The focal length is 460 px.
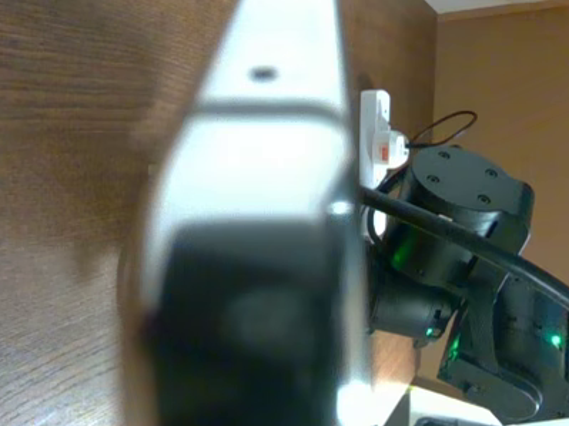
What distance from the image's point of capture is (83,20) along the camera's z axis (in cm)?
28.2

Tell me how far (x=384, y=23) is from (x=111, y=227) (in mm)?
549

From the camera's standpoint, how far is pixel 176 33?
34.5 centimetres

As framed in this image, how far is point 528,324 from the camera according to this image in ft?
0.867

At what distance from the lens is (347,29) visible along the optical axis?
58.7cm

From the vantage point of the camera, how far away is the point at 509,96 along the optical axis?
892 mm

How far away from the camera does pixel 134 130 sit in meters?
0.319

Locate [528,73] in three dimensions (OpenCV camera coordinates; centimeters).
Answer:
(47.0, -26.9, 87.3)

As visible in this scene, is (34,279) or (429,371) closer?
(34,279)

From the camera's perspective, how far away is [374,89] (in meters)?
0.679

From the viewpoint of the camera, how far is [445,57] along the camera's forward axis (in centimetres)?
96.0

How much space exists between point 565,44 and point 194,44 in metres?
0.778

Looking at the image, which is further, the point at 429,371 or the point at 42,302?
the point at 429,371

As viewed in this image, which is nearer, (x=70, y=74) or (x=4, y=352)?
(x=4, y=352)

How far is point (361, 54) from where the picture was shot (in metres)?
0.627

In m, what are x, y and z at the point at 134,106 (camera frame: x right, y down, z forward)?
(-0.099, -0.071, 0.318)

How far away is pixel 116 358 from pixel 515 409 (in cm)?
25.6

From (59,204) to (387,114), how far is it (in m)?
0.491

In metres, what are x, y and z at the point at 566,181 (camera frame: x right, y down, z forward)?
(0.530, -0.059, 0.839)

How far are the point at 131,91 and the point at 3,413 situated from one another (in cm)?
20.6

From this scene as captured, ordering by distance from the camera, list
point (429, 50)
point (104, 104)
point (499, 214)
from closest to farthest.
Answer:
point (499, 214)
point (104, 104)
point (429, 50)

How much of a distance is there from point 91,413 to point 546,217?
2.788 feet

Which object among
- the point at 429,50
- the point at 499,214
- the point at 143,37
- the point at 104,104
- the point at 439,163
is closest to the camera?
the point at 499,214
